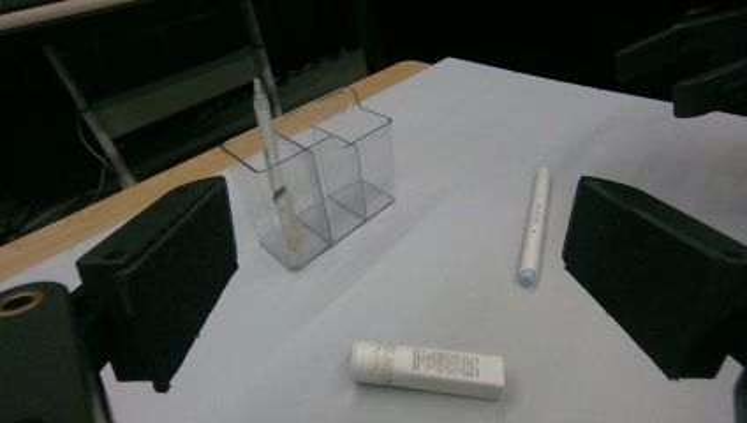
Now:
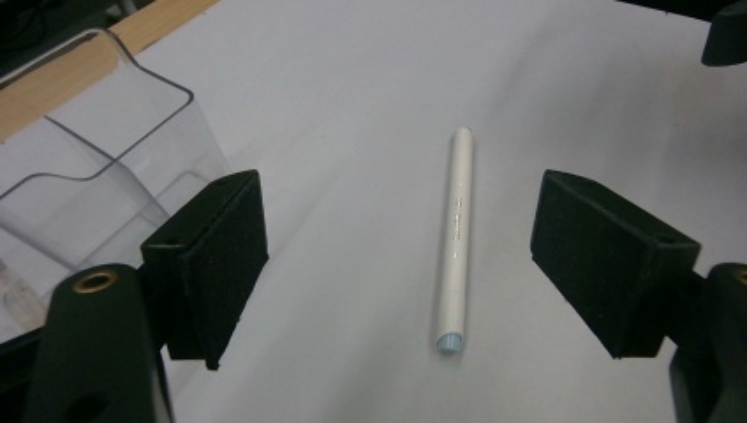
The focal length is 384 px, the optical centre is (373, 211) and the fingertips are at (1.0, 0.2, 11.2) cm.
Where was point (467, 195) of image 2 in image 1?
[544, 202]
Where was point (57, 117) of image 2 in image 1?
[318, 127]
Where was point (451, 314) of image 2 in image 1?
[530, 260]
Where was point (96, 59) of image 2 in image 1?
[340, 102]
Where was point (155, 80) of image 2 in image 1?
[369, 113]
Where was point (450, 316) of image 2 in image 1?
[529, 261]
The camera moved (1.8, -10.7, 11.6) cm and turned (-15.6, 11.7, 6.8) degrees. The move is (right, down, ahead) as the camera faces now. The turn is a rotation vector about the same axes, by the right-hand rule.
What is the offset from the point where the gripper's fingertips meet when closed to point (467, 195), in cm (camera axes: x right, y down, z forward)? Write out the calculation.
Same point in image 1: (544, 202)
Lens distortion: small
Corrected for the turn = (544, 202) rotated by (15.6, -11.7, -6.8) degrees = (454, 82)
Disparity in y = 82 - 195 = -113 px
Pixels from centre = 82 - 211 = -129 px
Depth = (focal length · move down - pixels from centre · move ahead) / disparity = (384 · (-10.7) - (-129) · 11.6) / (-113) = (-4108.8 - (-1496.4)) / (-113) = -2612.4 / (-113) = 23.1 cm
Right of the camera = (x - centre x) · depth / focal length = (467 - 373) · 23.1 / 384 = 5.7 cm
Down from the camera = (y - centre y) · depth / focal length = (195 - 211) · 23.1 / 384 = -1.0 cm
Offset = (right, down, depth) - fingertips = (5.7, -1.0, 23.1) - (1.0, 0.2, 11.2) = (4.7, -1.2, 11.9) cm
Between the fingers? no
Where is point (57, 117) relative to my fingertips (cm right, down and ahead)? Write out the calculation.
Same point in image 1: (318, 127)
Lens distortion: small
Corrected for the turn = (318, 127) rotated by (15.6, -11.7, -6.8) degrees = (205, 12)
Disparity in x = 205 - 57 = 148 px
Pixels from centre = 205 - 373 = -168 px
Depth = (focal length · move right - pixels from centre · move ahead) / disparity = (384 · 1.8 - (-168) · 11.6) / 148 = (691.2 - (-1948.8)) / 148 = 2640 / 148 = 17.8 cm
Right of the camera ≈ -14.8 cm
Down from the camera ≈ -4.4 cm
Offset = (right, down, depth) - fingertips = (-14.8, -4.4, 17.8) - (1.0, 0.2, 11.2) = (-15.8, -4.6, 6.6) cm
Between the fingers? no
